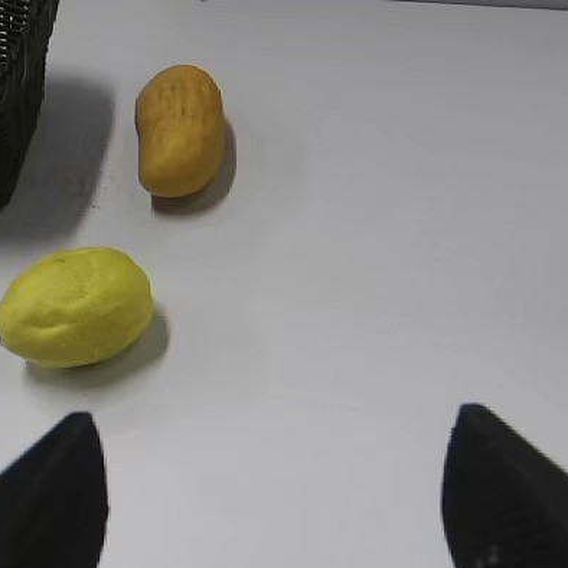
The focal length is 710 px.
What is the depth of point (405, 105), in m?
0.563
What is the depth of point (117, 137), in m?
0.535
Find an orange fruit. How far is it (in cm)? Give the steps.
Location: (180, 130)
Opposite edges: (137, 138), (227, 131)
Apparent span = √((227 - 137)² + (138 - 131)²) = 90 px
Actual span ≈ 6.2 cm
Distance = focal length · actual span / apparent span = 710 · 6.2 / 90 = 48.9 cm
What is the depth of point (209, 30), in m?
0.632
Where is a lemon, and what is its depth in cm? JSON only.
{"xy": [75, 304], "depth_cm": 36.5}
